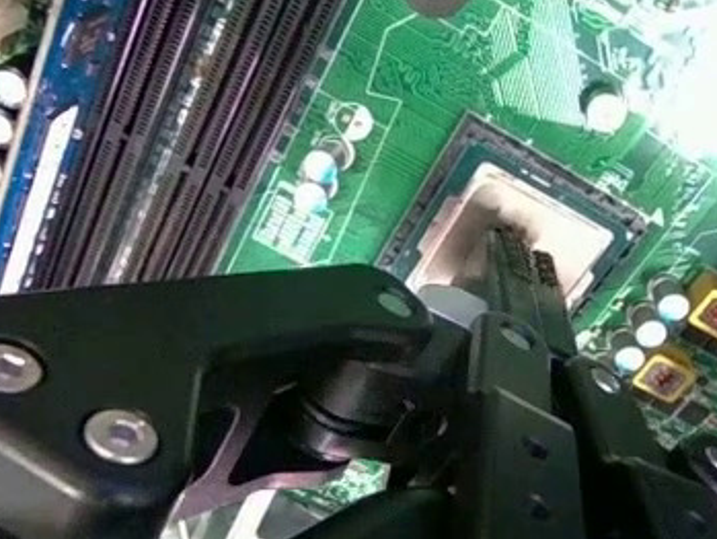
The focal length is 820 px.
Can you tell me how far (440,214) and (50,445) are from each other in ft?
0.343

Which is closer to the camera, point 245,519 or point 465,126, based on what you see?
point 465,126

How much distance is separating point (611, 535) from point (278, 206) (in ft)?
0.328

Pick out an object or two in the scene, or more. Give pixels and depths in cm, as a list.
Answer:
- cpu (450, 217): 16.1 cm

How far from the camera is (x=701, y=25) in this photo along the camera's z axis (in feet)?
0.463

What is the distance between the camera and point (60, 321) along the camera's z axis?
8.3 cm

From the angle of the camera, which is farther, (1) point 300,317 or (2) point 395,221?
(2) point 395,221

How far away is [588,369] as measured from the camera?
12.4 centimetres

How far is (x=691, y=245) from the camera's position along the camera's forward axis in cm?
16.0

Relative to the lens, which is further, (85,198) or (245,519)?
(245,519)

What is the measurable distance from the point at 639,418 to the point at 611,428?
0.033ft

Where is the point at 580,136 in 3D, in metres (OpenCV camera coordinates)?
(0.043, -0.025, 0.154)

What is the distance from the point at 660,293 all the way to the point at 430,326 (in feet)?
0.228

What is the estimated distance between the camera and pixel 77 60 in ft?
0.451

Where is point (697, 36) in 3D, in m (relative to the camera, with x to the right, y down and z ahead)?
(0.060, -0.042, 0.142)

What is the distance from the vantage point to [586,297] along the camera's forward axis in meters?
0.166

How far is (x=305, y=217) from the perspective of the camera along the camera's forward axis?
0.170 metres

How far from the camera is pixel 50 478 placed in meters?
0.067
